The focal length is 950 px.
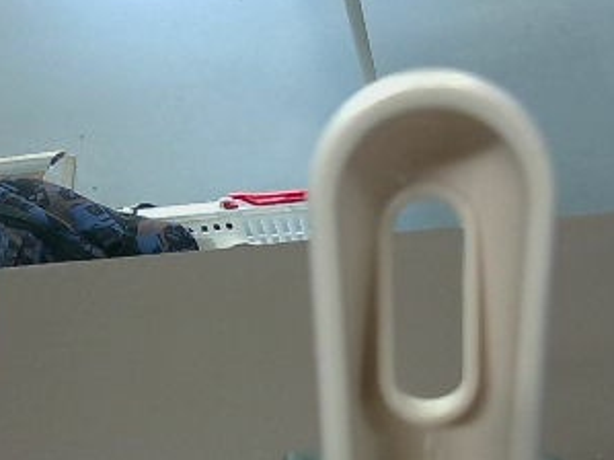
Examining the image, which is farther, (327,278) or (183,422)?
(183,422)

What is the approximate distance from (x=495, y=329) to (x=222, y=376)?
0.949 feet

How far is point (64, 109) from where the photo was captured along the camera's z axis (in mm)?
1408

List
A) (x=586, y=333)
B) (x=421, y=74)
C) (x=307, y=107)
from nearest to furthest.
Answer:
(x=421, y=74), (x=586, y=333), (x=307, y=107)

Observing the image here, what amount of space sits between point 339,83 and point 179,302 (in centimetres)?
96.6

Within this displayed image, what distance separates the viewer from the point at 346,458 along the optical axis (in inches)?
5.19

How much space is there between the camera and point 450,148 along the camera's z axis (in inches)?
5.05

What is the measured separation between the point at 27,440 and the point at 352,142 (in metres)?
0.33

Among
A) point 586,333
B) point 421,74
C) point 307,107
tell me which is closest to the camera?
point 421,74

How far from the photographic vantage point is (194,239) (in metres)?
1.06

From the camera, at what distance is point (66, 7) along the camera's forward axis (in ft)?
4.92

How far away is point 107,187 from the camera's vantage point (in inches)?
52.64

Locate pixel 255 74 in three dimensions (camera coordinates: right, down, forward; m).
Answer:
(-0.073, -0.221, 1.385)

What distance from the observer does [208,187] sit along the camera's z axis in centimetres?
131.2

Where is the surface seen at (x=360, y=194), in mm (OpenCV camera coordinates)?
(7, -5, 129)

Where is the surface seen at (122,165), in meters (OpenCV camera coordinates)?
(-0.257, -0.089, 1.350)

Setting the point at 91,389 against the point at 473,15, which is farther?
the point at 473,15

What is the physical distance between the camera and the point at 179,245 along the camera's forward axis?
3.414 ft

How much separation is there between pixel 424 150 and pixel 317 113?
47.98 inches

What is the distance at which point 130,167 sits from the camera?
1345 millimetres

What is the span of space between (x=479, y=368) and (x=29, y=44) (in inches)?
56.78

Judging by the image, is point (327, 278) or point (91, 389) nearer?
point (327, 278)

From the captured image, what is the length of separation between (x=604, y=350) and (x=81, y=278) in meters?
0.23
